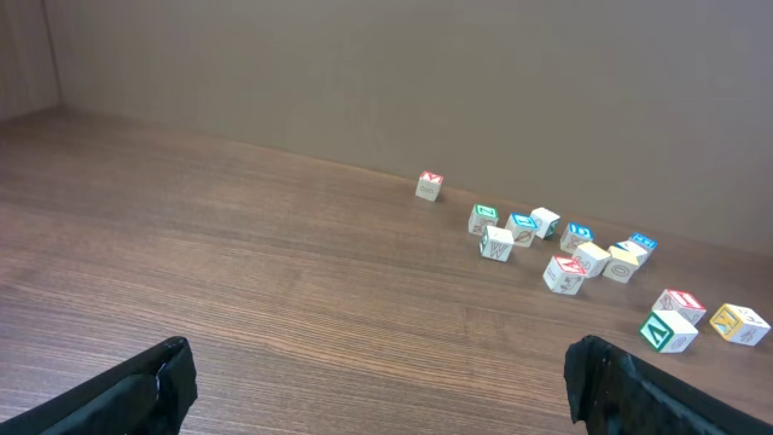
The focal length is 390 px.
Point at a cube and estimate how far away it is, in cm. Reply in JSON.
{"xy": [669, 332], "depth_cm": 37.2}
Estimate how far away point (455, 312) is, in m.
0.38
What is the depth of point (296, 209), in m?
0.48
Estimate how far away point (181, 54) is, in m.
0.57
